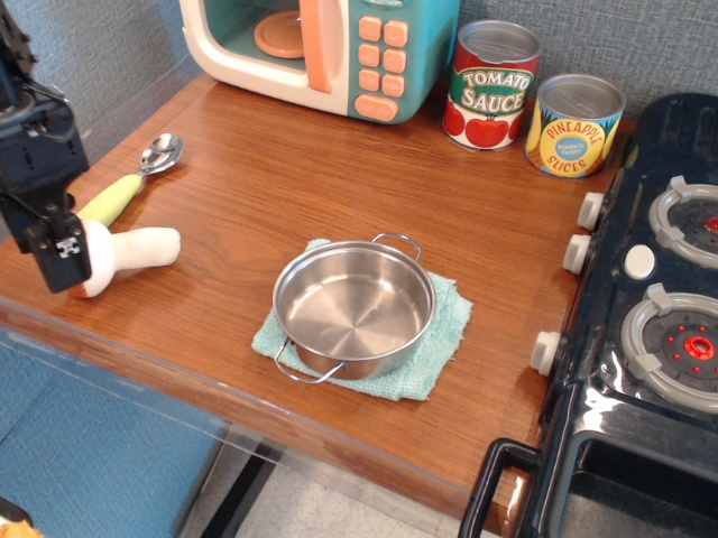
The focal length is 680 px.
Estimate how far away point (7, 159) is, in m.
0.377
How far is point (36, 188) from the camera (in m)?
0.389
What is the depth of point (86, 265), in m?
0.411
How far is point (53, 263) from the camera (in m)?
0.403
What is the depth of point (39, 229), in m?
0.381
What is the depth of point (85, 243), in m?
0.401
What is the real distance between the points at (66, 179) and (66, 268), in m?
0.054
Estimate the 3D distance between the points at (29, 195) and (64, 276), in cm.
5.4
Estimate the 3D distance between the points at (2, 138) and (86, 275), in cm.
9.3
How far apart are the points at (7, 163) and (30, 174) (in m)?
0.014
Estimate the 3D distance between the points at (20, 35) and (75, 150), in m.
0.067
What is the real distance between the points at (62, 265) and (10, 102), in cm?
9.7
